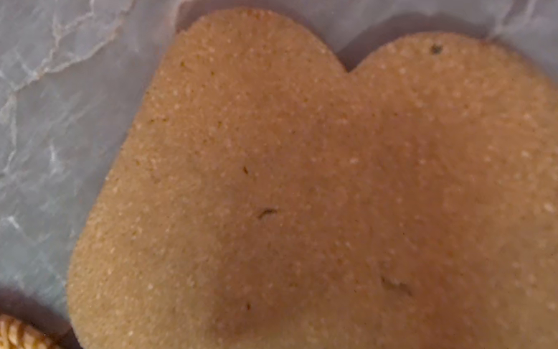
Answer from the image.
Q: What's the depth of the surface at (x=202, y=60) in this frame?
A: 110 mm
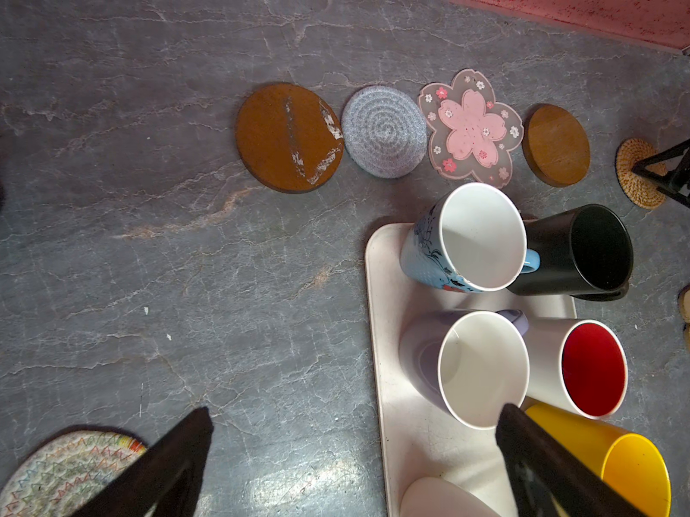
Q: What's the depth of the surface at (x=57, y=328) in this frame?
A: 244 mm
